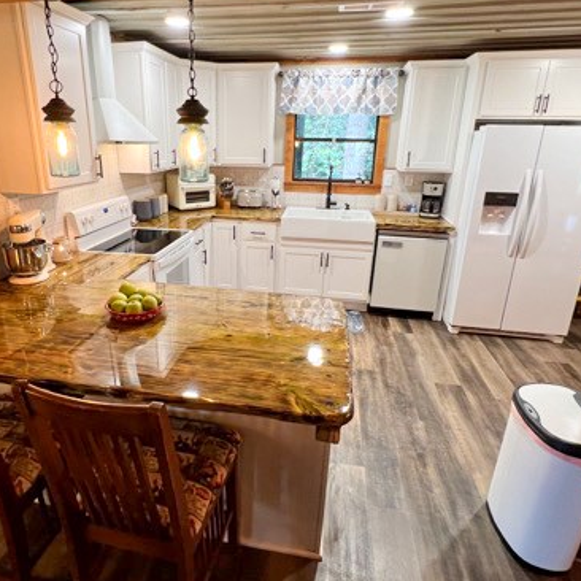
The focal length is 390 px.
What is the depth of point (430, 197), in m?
3.754
